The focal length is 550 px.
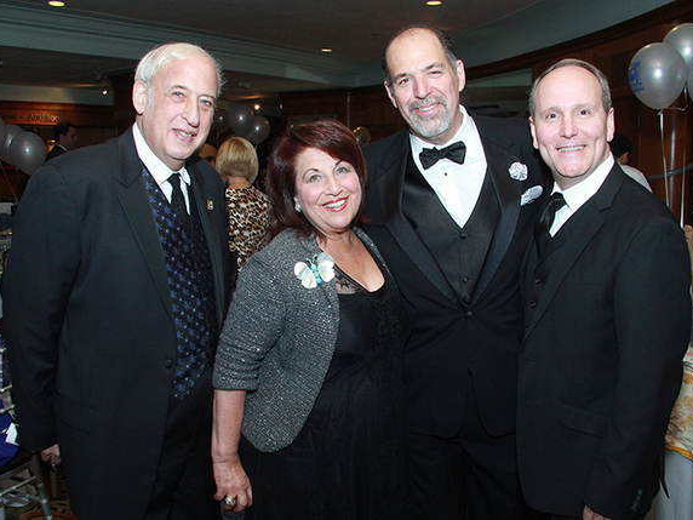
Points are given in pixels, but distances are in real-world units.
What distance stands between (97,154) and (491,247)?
127 cm

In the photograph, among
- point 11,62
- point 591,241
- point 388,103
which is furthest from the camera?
point 388,103

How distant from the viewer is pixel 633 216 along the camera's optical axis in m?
1.38

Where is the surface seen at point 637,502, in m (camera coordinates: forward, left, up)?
(1.39, -0.74, -0.61)

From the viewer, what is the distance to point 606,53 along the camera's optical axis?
6234 millimetres

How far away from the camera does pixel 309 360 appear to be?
161 cm

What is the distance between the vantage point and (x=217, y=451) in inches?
66.1

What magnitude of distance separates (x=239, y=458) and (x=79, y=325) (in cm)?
63

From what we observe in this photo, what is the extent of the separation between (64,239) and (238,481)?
0.88 metres

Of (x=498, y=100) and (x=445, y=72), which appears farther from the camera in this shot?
(x=498, y=100)

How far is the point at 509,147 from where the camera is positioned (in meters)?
2.01

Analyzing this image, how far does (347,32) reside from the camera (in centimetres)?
813

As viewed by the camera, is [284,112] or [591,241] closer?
[591,241]

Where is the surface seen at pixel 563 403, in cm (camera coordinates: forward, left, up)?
(150, -60, -39)

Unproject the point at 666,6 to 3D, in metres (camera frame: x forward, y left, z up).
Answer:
(5.18, -3.03, 2.39)

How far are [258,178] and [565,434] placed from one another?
9.99m

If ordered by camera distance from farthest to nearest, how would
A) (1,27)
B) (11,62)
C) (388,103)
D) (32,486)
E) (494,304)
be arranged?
(388,103) → (11,62) → (1,27) → (32,486) → (494,304)

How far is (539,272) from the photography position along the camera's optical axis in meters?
1.60

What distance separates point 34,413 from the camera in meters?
1.59

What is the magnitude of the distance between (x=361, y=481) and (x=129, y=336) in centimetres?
82

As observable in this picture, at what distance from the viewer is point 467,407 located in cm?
190

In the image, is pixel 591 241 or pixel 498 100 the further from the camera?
pixel 498 100

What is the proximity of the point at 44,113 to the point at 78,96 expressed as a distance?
824mm
